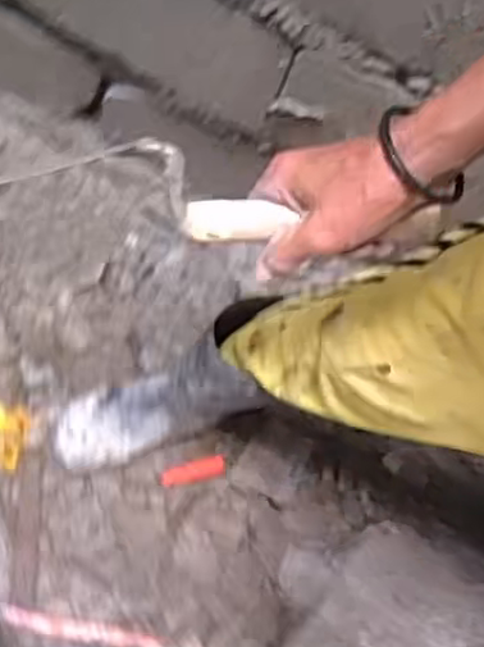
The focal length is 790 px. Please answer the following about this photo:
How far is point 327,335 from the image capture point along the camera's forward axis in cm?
74.0

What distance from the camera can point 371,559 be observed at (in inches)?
38.69

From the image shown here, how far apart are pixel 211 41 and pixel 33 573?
2.407 feet

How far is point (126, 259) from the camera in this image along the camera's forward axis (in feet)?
4.268

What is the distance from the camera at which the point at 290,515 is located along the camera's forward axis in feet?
3.581

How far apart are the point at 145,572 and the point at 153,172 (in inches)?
26.10

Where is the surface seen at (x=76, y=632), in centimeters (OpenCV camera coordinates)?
(-22.1, 41.6, 99.7)

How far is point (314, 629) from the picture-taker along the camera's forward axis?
0.996 meters

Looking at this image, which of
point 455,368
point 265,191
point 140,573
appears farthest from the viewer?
point 140,573

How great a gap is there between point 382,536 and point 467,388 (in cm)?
40.1

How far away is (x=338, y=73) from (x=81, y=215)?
508 millimetres

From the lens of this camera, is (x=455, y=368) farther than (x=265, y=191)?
Yes

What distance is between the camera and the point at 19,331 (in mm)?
1197

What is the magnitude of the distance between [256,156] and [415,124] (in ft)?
2.252

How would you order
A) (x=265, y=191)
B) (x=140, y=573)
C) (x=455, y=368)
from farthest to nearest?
(x=140, y=573), (x=455, y=368), (x=265, y=191)

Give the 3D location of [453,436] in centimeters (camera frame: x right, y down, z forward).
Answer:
(18.5, 10.6, 74.5)

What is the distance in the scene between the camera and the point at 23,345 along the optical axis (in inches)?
46.82

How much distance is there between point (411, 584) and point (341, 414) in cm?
31.5

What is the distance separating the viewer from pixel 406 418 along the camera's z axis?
75.3 centimetres

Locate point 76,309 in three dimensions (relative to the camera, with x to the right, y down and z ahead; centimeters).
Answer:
(-26.2, -2.0, 122.8)

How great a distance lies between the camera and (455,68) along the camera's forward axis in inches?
36.02
